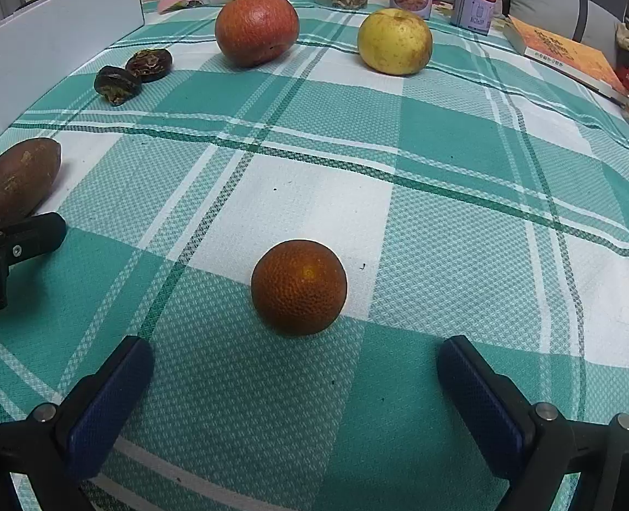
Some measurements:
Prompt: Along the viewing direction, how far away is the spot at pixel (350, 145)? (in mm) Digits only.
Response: 179

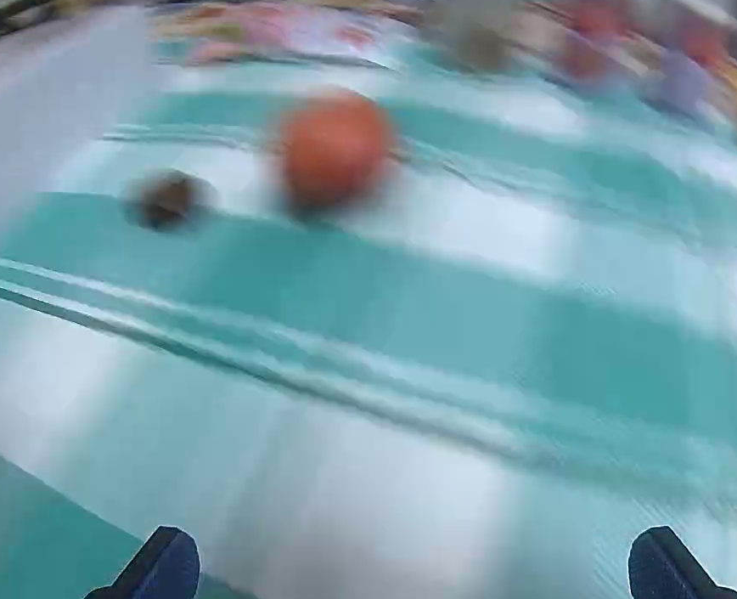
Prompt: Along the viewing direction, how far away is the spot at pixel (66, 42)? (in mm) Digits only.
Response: 316

